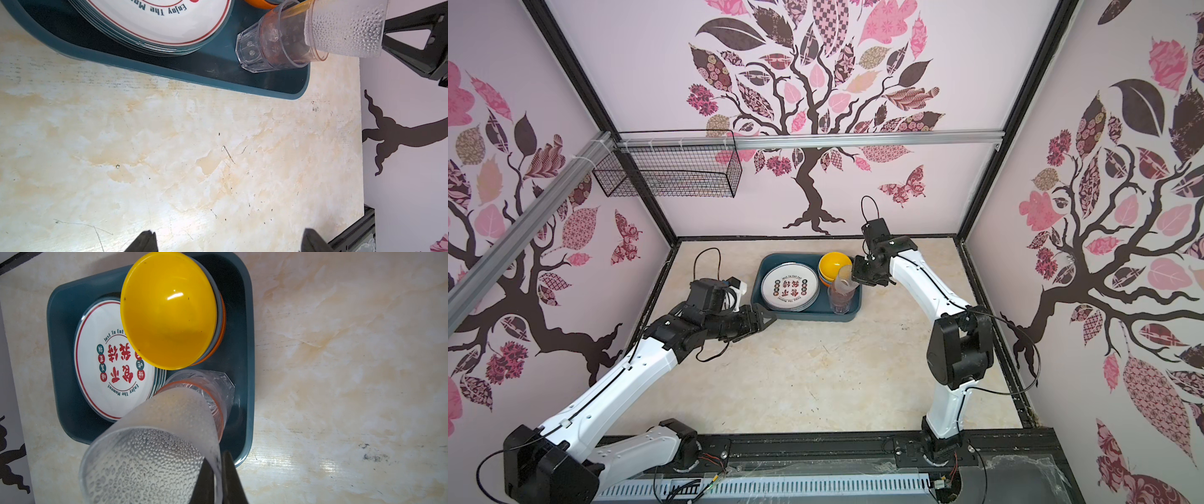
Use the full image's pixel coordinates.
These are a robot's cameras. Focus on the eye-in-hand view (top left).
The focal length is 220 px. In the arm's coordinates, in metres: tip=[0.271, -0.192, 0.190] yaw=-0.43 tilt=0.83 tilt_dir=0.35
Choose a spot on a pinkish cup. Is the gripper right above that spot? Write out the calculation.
Pinkish cup: at (279, 34)
Where the gripper would land: (119, 181)
Error right in the picture ≈ 0.156 m
Error up in the picture ≈ 0.164 m
Picture right, in the arm's axes = (cos(yaw), sin(yaw)) = (cos(-0.43), sin(-0.43)) = (0.909, -0.417)
Picture up, in the arm's axes = (-sin(yaw), cos(yaw)) = (0.417, 0.909)
Move = error right × picture right + error up × picture up = 0.156 × (0.909, -0.417) + 0.164 × (0.417, 0.909) = (0.210, 0.084) m
Target = tip + move = (0.271, -0.192) + (0.210, 0.084) = (0.481, -0.108) m
Length of the move = √(0.210² + 0.084²) = 0.226 m
Lined up (within 0.02 m)? 0.226 ≥ 0.02, so no
